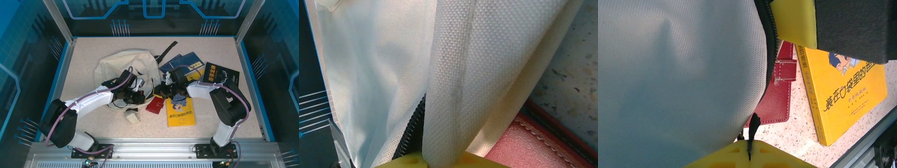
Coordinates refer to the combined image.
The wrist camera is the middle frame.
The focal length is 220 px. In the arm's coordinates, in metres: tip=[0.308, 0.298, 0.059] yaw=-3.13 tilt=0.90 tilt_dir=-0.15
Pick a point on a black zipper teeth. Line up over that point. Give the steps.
Black zipper teeth: pixel (412, 132)
Going straight down, the gripper lands at: (470, 143)
Gap right in the picture ≈ -0.004 m
Gap up in the picture ≈ 0.016 m
Picture right, in the arm's axes = (cos(yaw), sin(yaw)) = (cos(-3.13), sin(-3.13)) = (-1.000, -0.012)
Picture up, in the arm's axes = (-sin(yaw), cos(yaw)) = (0.012, -1.000)
Move = gap right * picture right + gap up * picture up = -0.004 * (-1.000, -0.012) + 0.016 * (0.012, -1.000) = (0.004, -0.016) m
Target = tip + move = (0.308, 0.298) + (0.004, -0.016) = (0.312, 0.282) m
Length of the move = sqrt(0.004^2 + (-0.016)^2) = 0.016 m
Lined up before the move (within 0.02 m)? 0.016 < 0.02, so yes
